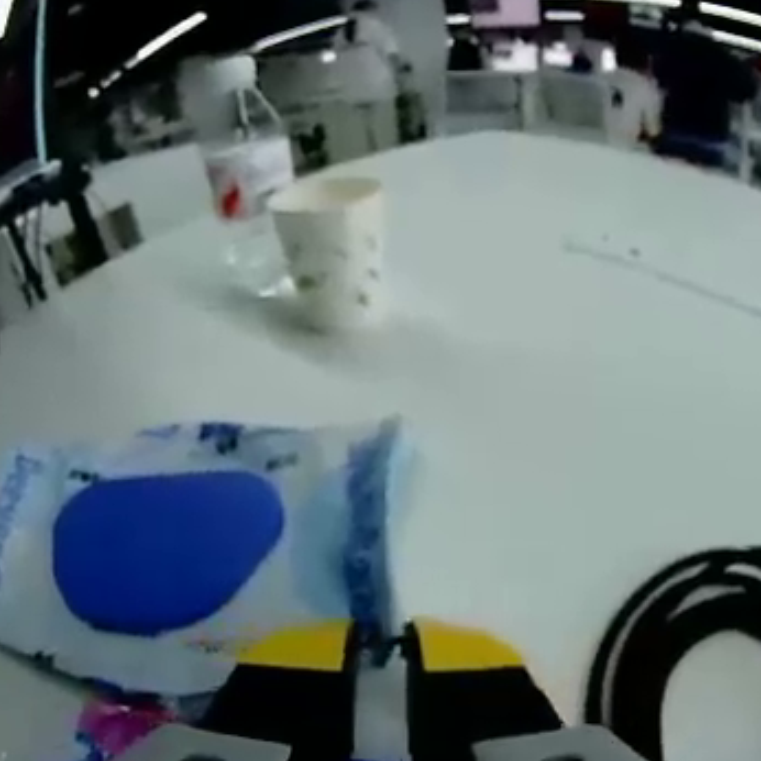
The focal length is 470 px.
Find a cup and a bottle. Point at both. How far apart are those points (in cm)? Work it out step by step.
Cup: at (328, 221), depth ~ 22.3 cm
Bottle: at (240, 133), depth ~ 25.0 cm
Offset in the image plane ~ 10.1 cm
Depth offset = 25.0 - 22.3 = 2.7 cm
Straight-line distance = sqrt(offset in the image plane**2 + depth offset**2) = sqrt(10.1**2 + 2.7**2) = 10.5 cm
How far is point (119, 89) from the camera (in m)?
3.556
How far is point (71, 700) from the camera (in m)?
0.120
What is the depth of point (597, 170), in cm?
55.7
